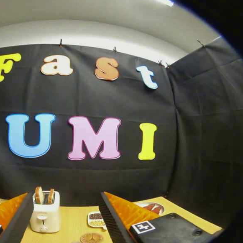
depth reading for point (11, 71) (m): 0.67
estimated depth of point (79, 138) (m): 0.77
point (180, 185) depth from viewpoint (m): 1.04
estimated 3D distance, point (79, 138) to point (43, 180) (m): 0.36
